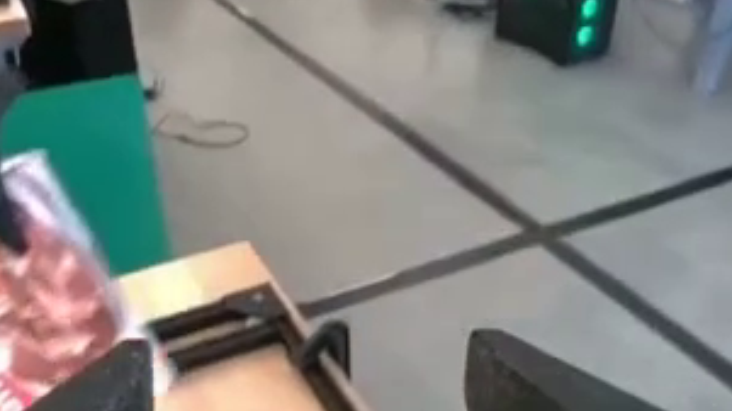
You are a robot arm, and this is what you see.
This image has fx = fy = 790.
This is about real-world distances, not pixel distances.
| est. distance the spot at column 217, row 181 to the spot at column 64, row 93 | 3.3 feet |
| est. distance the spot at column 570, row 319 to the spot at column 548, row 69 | 5.4 feet |
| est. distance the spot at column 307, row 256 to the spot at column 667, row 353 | 3.3 feet |
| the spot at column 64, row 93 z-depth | 6.0 feet |
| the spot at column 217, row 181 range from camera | 9.2 feet |
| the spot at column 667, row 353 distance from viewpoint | 7.0 feet |
